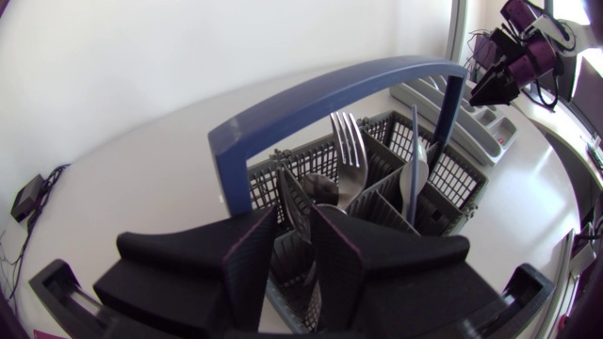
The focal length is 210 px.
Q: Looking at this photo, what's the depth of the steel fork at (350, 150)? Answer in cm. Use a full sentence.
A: The distance between the lens and the steel fork at (350, 150) is 13.1cm.
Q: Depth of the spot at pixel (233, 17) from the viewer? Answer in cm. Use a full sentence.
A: In camera coordinates, the spot at pixel (233, 17) has a depth of 48.3cm.
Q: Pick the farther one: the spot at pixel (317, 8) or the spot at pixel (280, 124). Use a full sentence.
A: Between the spot at pixel (280, 124) and the spot at pixel (317, 8), the one that lies farther from the camera is the spot at pixel (317, 8).
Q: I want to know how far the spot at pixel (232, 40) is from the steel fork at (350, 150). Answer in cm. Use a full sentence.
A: Measured point to point, the spot at pixel (232, 40) and the steel fork at (350, 150) are 54.4cm apart.
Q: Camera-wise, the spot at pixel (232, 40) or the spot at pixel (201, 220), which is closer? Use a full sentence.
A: Weighing the spot at pixel (232, 40) against the spot at pixel (201, 220) for camera distance, the nearer is the spot at pixel (201, 220).
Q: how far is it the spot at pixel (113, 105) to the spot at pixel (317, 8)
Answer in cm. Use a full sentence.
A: Going straight from the spot at pixel (113, 105) to the spot at pixel (317, 8) covers 68.6cm.
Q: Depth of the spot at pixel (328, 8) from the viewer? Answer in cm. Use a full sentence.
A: Along the camera's viewing axis, the spot at pixel (328, 8) is 58.1cm out.
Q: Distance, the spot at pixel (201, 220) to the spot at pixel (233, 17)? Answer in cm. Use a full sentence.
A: The spot at pixel (201, 220) and the spot at pixel (233, 17) sit about 51.4cm from each other.
